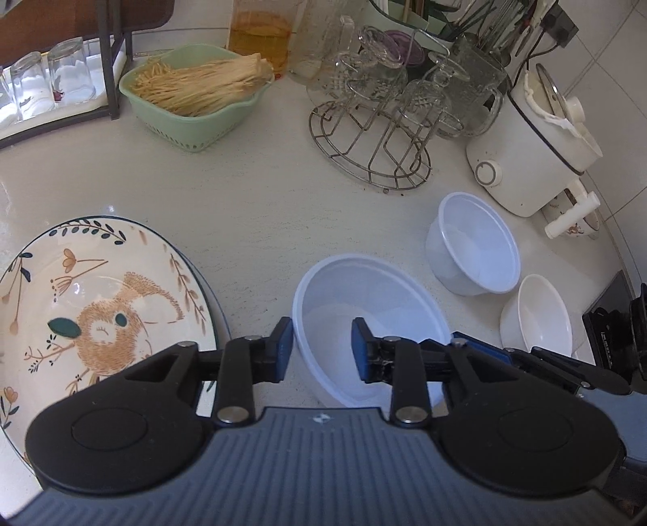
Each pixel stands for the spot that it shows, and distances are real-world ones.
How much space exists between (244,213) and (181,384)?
20.7cm

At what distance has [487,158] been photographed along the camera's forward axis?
381mm

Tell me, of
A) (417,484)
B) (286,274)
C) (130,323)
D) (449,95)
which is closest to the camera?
(417,484)

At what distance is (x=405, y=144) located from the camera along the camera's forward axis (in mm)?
387

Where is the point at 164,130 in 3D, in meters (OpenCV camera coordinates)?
(-0.152, -0.118, 0.246)

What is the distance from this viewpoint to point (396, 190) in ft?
1.102

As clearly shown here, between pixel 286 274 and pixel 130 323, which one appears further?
pixel 286 274

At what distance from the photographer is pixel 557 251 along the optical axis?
0.415 m

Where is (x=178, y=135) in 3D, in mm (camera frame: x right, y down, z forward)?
(-132, -109, 241)

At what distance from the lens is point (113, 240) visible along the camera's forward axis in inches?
6.73

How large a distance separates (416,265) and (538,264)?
0.807 feet

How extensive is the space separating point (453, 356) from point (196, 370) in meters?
0.084

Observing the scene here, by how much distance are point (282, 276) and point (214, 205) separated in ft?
0.291

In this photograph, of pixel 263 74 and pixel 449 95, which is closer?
pixel 263 74

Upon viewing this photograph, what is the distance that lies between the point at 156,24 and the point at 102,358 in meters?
0.365

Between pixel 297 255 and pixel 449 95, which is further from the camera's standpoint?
pixel 449 95

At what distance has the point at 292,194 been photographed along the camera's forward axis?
0.287 m

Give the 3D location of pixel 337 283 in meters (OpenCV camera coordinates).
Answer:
(0.010, 0.020, 0.202)

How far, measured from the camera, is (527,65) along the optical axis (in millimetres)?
525

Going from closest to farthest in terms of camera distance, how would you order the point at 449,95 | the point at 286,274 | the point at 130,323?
the point at 130,323
the point at 286,274
the point at 449,95

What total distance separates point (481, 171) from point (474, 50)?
0.650 ft

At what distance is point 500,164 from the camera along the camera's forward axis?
36.3 centimetres

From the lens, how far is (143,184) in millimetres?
242
